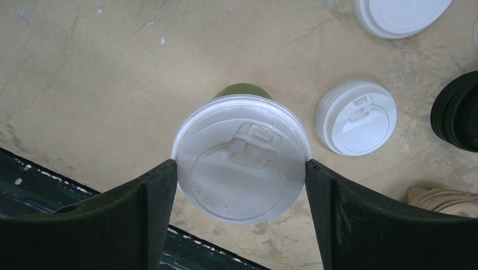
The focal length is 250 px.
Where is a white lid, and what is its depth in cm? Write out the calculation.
Location: (241, 154)
Edges: (175, 139), (304, 177)
Size in the image = √((304 − 175)² + (177 − 139)²) = 134 px
Real size ≈ 8.1 cm
Distance = focal length × real size / size in the image = 250 × 8.1 / 134 = 15.1 cm
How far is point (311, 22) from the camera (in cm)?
25.9
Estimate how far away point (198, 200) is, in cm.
15.8
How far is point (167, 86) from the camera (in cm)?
28.8
